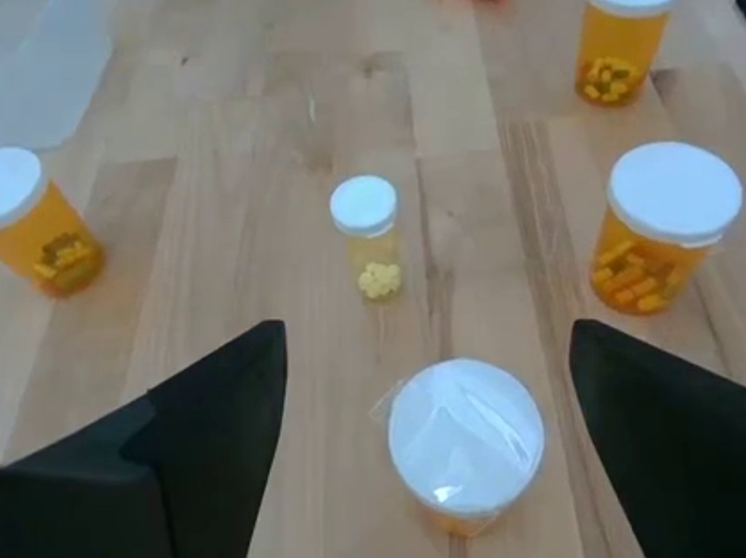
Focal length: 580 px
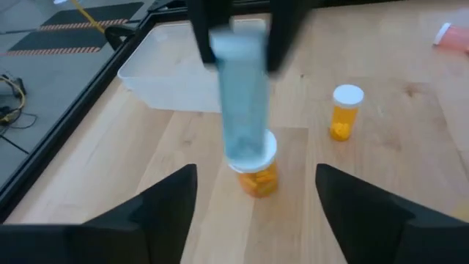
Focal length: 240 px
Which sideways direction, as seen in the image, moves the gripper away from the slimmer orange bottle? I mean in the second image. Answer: Left
